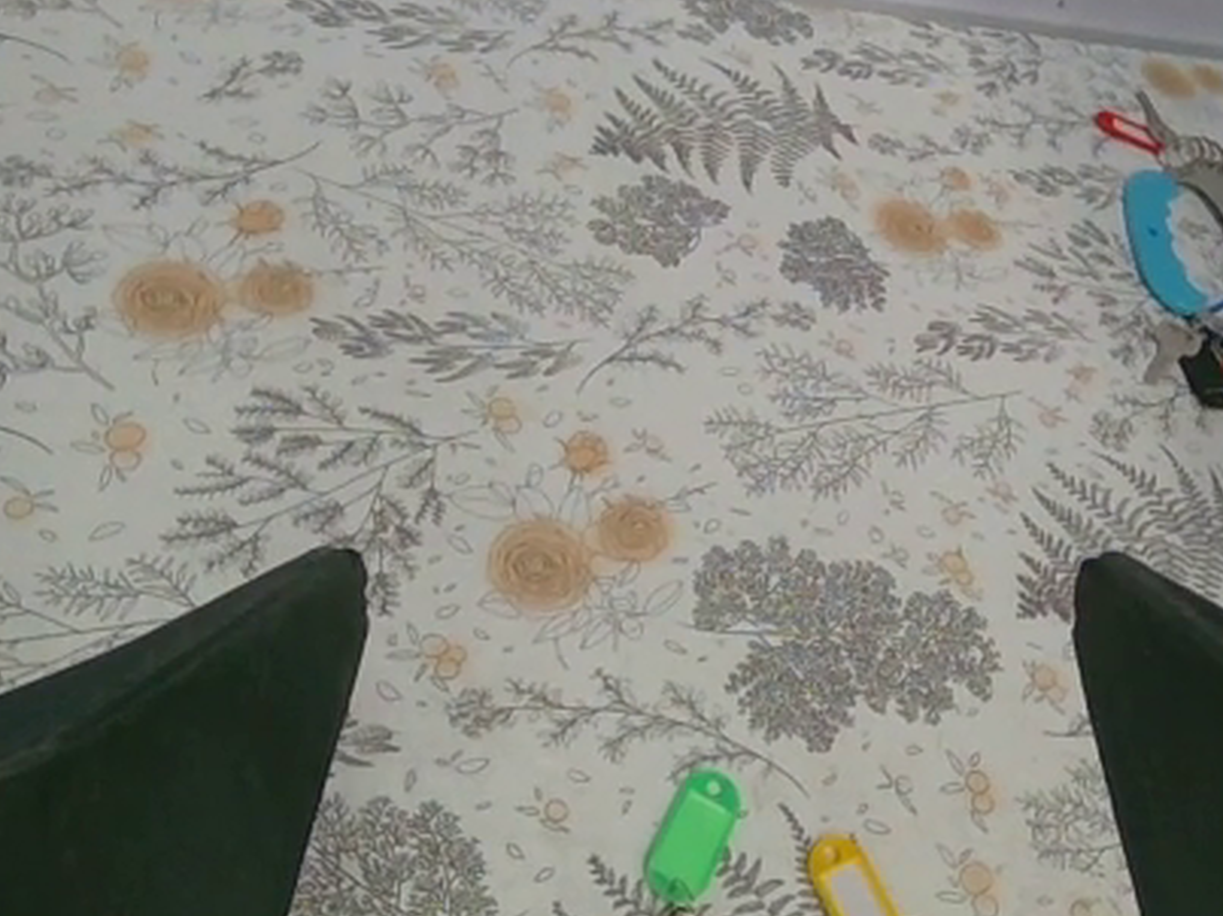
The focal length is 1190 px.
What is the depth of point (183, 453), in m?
0.428
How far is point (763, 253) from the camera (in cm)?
57.8
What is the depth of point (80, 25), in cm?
52.7
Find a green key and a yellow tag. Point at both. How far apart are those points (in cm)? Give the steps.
Green key: at (690, 844), depth ≈ 40.0 cm
Yellow tag: at (860, 905), depth ≈ 40.5 cm
Offset across the image ≈ 6.2 cm
Depth offset = 40.5 - 40.0 = 0.5 cm
Distance = √(offset across the image² + depth offset²) = √(6.2² + 0.5²) = 6.2 cm
